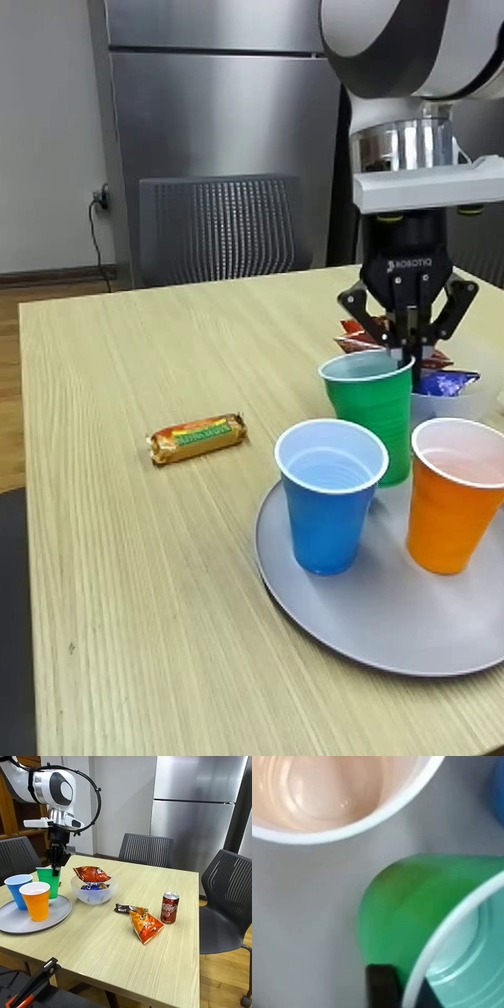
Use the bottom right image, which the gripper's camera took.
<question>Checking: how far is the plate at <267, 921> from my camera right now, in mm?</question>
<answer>~302 millimetres.</answer>
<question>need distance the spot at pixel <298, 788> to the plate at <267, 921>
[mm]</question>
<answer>~68 millimetres.</answer>
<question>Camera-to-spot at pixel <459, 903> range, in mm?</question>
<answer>~147 millimetres.</answer>
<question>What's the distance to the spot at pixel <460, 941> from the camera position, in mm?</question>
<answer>~274 millimetres.</answer>
